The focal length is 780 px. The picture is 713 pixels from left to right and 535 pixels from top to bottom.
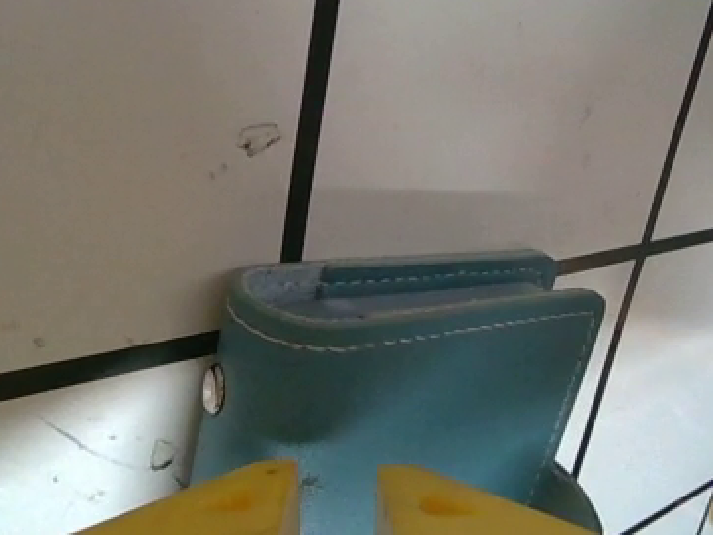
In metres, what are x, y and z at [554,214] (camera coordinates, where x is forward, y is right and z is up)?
(0.153, 0.038, 0.011)

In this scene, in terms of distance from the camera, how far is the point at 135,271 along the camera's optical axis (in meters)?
0.10

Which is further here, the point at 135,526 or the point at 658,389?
the point at 658,389

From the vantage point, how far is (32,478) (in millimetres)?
102

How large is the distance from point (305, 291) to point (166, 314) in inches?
0.81

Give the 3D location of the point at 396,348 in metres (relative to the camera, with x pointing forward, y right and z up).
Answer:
(0.106, 0.005, -0.011)

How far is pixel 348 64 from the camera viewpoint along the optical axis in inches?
4.22

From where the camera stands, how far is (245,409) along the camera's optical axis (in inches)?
4.06

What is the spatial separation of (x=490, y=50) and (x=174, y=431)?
3.00 inches

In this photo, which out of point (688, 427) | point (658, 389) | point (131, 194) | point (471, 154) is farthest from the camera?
point (688, 427)

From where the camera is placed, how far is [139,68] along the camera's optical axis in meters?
0.09

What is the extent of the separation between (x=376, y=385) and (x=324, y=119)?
37 millimetres

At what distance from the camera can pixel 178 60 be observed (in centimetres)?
9.1

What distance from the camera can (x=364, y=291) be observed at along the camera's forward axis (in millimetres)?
122

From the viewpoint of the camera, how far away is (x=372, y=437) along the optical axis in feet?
0.36

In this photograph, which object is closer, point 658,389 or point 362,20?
point 362,20

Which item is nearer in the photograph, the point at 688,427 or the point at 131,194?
the point at 131,194

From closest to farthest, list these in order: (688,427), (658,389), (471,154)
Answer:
(471,154) < (658,389) < (688,427)

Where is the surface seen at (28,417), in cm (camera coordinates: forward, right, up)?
(9.8, -4.1, -1.9)

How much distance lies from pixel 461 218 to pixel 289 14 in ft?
0.17

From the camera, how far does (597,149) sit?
0.15 m

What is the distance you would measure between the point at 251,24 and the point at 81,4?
22 millimetres

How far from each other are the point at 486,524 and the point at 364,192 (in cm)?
5.7
